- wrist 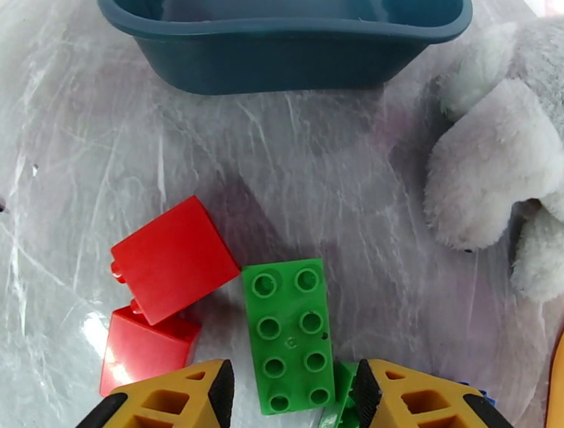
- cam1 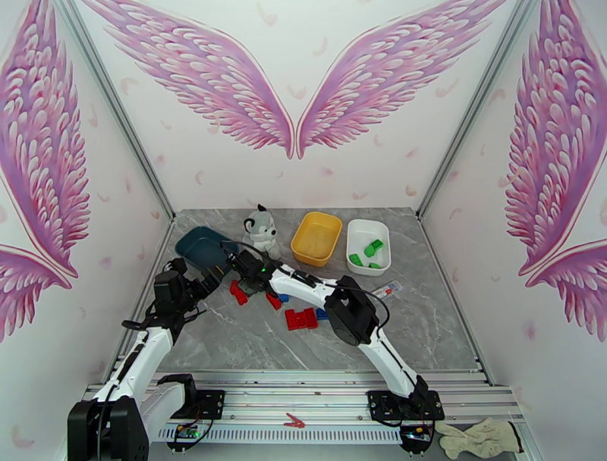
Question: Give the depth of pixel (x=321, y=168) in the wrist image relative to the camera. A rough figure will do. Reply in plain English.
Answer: Roughly 15 centimeters.

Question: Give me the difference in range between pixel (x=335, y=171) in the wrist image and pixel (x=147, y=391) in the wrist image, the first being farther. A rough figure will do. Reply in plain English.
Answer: By about 8 centimeters.

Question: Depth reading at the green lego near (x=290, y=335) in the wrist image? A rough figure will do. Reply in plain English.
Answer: The depth is 11 centimeters.

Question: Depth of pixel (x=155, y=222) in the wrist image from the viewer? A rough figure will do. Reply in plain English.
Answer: Estimated at 10 centimeters.

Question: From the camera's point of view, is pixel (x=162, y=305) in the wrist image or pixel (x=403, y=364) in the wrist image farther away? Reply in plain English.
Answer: Pixel (x=403, y=364) in the wrist image is deeper.

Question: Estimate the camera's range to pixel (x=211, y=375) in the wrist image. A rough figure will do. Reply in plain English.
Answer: Roughly 8 centimeters from the viewpoint.

